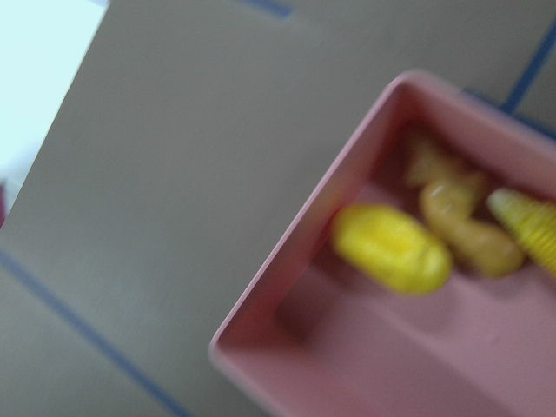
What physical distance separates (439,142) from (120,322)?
0.34 meters

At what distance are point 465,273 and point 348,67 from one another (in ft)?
0.63

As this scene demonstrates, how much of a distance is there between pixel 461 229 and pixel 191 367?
269 millimetres

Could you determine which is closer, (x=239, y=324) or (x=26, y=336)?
(x=239, y=324)

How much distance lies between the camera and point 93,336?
1.351ft

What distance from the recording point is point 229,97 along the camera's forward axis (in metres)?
0.38

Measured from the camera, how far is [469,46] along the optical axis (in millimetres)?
318

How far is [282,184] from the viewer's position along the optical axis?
1.177 feet

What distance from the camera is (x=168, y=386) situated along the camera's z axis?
38.9 centimetres

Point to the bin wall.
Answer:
[296, 252]

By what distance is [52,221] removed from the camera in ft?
1.41

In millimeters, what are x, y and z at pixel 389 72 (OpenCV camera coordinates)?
(92, -115, 335)

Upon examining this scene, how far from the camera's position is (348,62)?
34.4cm

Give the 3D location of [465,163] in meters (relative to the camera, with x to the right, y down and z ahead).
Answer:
(0.138, -0.035, 0.298)

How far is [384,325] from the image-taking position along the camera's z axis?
12.93 inches

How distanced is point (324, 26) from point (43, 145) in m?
0.32

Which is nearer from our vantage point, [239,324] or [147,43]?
[239,324]

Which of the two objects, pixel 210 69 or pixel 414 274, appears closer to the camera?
pixel 414 274
